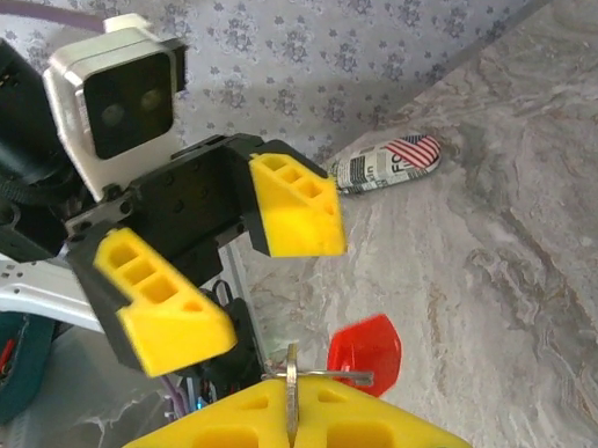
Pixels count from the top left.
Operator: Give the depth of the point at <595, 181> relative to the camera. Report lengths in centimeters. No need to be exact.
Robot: About 48 cm from the camera.
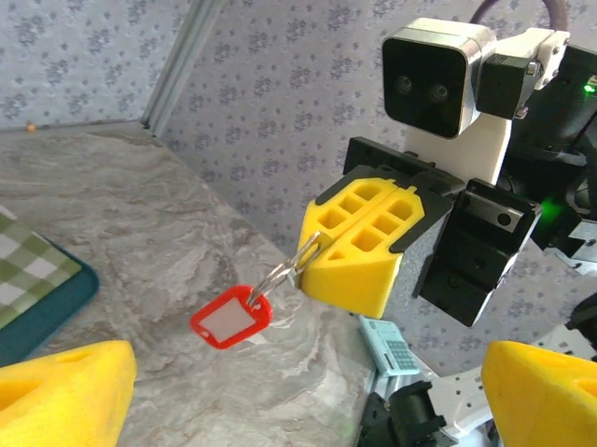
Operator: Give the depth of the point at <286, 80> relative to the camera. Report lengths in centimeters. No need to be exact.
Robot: About 75 cm from the camera.
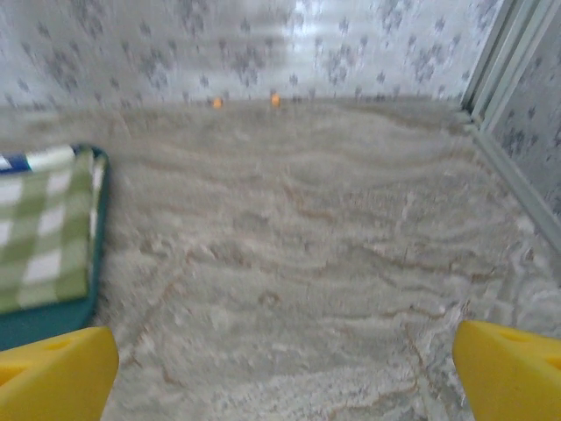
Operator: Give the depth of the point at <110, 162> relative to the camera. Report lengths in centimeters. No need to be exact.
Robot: About 35 cm from the camera.
